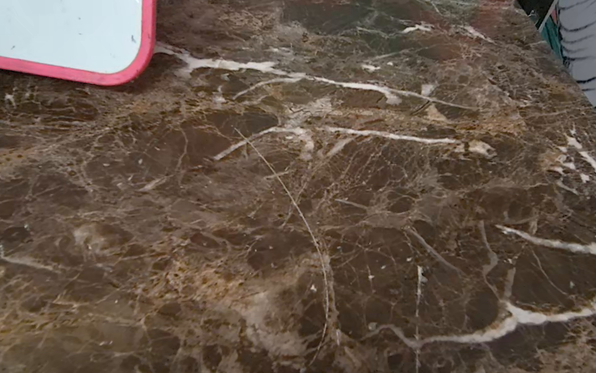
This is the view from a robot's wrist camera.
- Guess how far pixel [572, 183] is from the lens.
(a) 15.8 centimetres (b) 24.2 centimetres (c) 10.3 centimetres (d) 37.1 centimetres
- (b) 24.2 centimetres
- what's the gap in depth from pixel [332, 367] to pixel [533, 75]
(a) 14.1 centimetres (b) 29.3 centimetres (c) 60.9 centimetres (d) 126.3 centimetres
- (a) 14.1 centimetres
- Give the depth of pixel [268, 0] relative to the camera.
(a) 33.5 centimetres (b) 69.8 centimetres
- (a) 33.5 centimetres
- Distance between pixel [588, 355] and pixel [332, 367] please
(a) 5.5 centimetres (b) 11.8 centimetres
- (b) 11.8 centimetres
